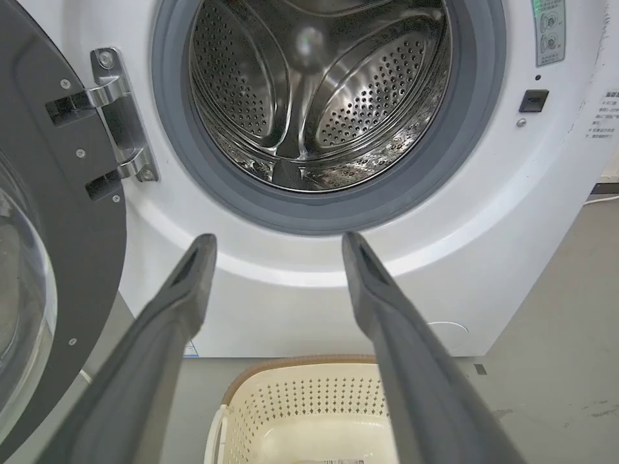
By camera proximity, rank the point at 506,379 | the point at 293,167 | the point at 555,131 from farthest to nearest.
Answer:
the point at 506,379 → the point at 293,167 → the point at 555,131

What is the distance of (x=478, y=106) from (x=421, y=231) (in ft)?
0.534

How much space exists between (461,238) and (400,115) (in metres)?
0.175

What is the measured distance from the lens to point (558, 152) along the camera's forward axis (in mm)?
335

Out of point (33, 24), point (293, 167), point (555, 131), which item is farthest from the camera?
point (293, 167)

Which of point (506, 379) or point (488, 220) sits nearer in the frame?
point (488, 220)

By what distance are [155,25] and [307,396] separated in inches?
20.81

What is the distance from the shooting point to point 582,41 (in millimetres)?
280

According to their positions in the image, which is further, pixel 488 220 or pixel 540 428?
pixel 540 428

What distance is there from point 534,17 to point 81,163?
0.420m

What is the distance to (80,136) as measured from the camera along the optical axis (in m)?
0.256

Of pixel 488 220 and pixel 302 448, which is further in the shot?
pixel 302 448

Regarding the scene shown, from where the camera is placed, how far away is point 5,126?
207 mm

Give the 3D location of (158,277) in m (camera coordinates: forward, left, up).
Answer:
(0.440, 0.220, -0.066)

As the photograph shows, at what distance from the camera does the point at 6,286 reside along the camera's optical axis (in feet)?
0.811

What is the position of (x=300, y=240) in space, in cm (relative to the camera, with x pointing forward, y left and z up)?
(43.0, 1.5, -1.2)

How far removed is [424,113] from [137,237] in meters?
0.393

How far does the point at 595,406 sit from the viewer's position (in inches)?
21.97

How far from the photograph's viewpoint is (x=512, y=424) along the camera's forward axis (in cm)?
53.9

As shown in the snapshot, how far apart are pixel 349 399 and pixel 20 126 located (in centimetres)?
54.3

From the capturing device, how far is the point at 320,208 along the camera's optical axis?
441 millimetres

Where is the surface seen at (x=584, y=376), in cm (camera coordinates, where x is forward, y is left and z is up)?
(60.2, -50.6, -26.6)

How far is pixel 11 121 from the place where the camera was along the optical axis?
0.209 metres
